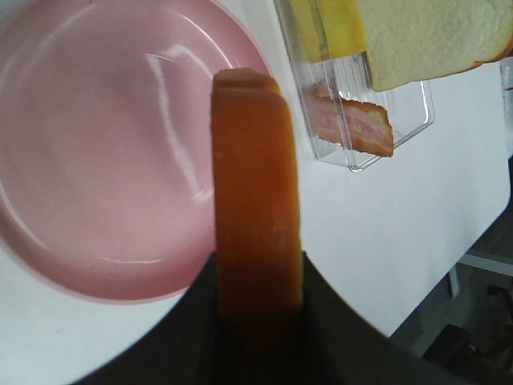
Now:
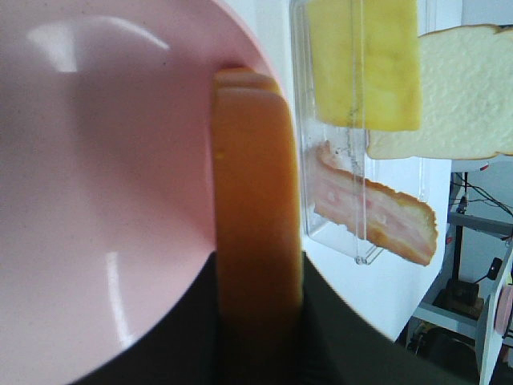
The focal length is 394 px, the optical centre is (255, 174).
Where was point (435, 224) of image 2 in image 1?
[388, 120]
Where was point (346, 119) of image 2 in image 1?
[319, 54]
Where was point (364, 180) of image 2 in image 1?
[341, 100]
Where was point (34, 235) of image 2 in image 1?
[101, 144]
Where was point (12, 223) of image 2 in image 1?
[87, 136]
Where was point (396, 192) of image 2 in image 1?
[362, 102]
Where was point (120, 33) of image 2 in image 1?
[133, 19]
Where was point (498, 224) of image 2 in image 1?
out of view
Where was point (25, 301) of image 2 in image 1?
[101, 182]
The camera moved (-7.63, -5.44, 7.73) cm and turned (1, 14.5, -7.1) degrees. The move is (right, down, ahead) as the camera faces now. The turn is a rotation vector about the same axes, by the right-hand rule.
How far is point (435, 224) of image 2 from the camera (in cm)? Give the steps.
Same point in image 1: (388, 120)
Lens distortion: small
Without the rotation = (388, 120) rotated by (-1, -14.5, 7.1) degrees = (289, 140)
Parallax in x = 289 − 435 = -146 px
Pixels from centre = 289 − 255 = 34 px
Depth = (focal length × move right − pixels from centre × move ahead) ÷ parallax = (394 × (-7.63) − 34 × 7.73) ÷ (-146) = (-3006.22 − 262.82) ÷ (-146) = -3269.04 ÷ (-146) = 22.4 cm
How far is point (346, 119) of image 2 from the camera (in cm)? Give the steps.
Same point in image 1: (319, 54)
Lens distortion: small
Without the rotation = (319, 54) rotated by (-1, -14.5, 7.1) degrees = (232, 66)
Parallax in x = 232 − 346 = -114 px
Pixels from centre = 232 − 255 = -23 px
Depth = (focal length × move right − pixels from centre × move ahead) ÷ parallax = (394 × (-7.63) − (-23) × 7.73) ÷ (-114) = (-3006.22 − (-177.79)) ÷ (-114) = -2828.43 ÷ (-114) = 24.8 cm
